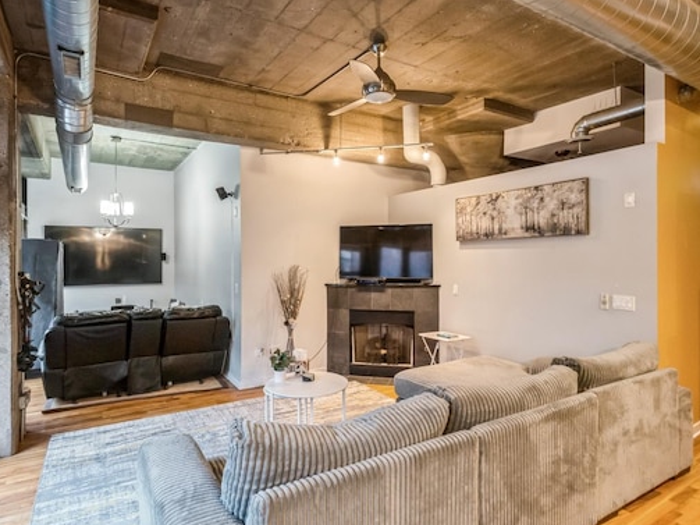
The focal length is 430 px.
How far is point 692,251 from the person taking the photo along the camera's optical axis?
388 cm

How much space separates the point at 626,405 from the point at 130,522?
2.97 meters

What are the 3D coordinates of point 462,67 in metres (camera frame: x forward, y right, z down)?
(4.16, 1.05, -1.83)

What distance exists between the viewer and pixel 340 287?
5701 mm

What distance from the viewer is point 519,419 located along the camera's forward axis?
206 centimetres

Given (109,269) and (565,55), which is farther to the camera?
(109,269)

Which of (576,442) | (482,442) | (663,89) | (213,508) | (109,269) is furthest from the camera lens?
(109,269)

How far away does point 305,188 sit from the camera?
561 cm

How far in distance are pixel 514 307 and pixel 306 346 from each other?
2.56 m

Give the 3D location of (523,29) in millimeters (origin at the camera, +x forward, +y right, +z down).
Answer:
(3459, 1342, -1798)

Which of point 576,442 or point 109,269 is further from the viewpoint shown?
point 109,269

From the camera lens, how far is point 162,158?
24.8ft

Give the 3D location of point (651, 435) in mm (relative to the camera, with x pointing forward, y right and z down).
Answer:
(2753, 1872, 1074)

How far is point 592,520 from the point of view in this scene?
2378 mm

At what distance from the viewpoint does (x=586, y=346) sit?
3.95 metres

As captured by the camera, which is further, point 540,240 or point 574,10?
point 540,240

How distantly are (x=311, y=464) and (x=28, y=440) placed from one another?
3380 mm

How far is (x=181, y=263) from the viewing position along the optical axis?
8.00 metres

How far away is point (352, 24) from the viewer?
334 centimetres

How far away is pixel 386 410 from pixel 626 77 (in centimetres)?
433

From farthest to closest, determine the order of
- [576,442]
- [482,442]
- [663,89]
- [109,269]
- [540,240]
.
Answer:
[109,269], [540,240], [663,89], [576,442], [482,442]

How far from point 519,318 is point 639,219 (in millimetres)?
1460

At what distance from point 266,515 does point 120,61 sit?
3835 mm
